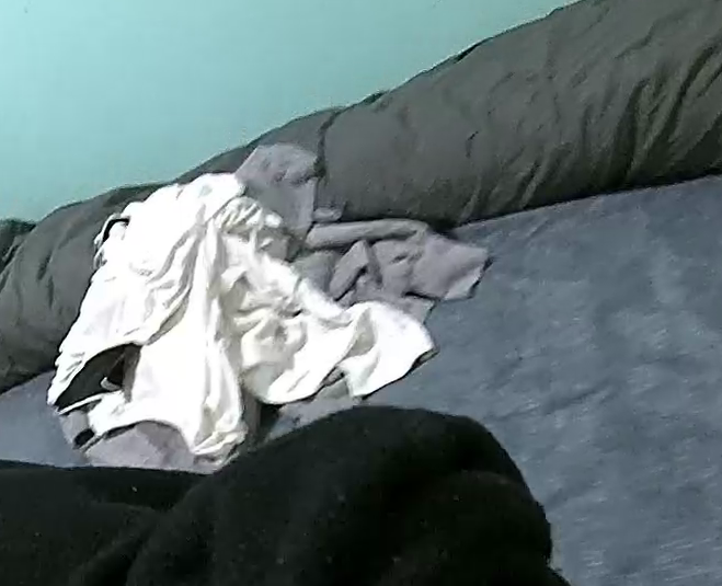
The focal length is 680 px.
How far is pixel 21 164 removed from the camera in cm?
130.2

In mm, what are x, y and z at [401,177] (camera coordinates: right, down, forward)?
(53, -149, 858)

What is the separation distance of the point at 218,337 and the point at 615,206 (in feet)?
1.607

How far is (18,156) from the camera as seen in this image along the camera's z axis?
4.233ft

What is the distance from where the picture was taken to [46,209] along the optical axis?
53.07 inches

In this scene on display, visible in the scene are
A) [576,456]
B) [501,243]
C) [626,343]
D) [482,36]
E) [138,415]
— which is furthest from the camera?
[482,36]

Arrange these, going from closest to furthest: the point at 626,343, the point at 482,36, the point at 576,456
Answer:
the point at 576,456 → the point at 626,343 → the point at 482,36

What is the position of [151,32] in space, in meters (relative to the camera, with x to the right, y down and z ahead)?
(-0.361, -0.501, 1.148)

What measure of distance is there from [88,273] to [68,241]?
11.4cm

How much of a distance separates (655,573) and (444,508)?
353mm

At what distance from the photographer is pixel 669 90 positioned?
2.372ft

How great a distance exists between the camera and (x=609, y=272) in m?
0.690

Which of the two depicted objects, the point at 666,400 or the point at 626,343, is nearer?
the point at 666,400

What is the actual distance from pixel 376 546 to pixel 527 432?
0.469 metres

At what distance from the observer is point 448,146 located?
842 millimetres

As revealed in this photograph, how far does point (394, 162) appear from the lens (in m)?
0.866

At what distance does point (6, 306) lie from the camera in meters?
1.015

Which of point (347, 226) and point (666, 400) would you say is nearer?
point (666, 400)

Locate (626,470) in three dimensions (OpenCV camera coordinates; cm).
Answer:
(20.0, 12.1, 46.3)

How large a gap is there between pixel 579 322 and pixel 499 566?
57.1 cm

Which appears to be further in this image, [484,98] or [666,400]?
[484,98]

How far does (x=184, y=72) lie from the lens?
1.182m

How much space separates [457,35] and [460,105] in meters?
0.316
